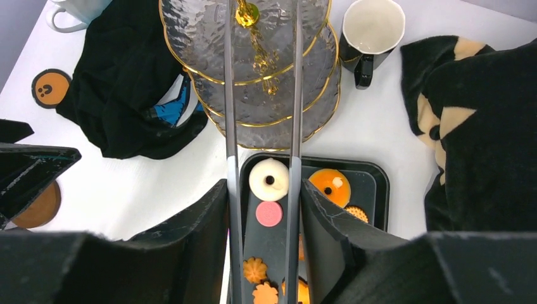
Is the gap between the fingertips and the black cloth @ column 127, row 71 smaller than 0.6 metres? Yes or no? Yes.
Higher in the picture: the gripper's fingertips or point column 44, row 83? In the picture, point column 44, row 83 appears higher than the gripper's fingertips.
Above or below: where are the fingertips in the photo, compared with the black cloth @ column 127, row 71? The fingertips appear below the black cloth @ column 127, row 71 in the photo.
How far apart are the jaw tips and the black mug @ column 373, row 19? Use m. Distance is 0.348 metres.
